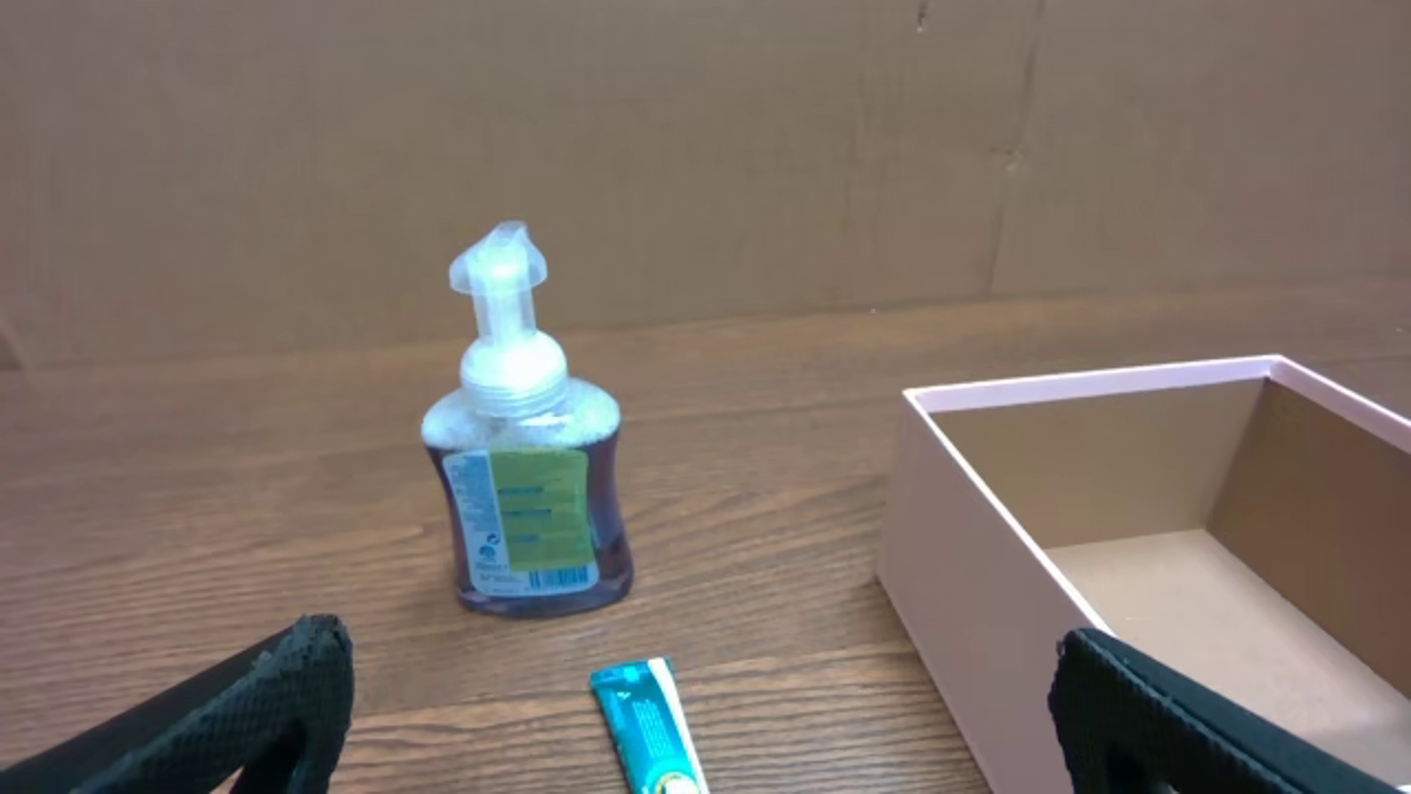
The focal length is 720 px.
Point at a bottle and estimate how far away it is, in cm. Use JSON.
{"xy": [521, 428], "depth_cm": 27.9}
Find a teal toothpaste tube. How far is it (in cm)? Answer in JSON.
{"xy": [633, 687], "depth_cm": 28.6}
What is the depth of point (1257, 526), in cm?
34.3
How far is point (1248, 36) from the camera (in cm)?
58.7
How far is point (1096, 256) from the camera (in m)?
0.668
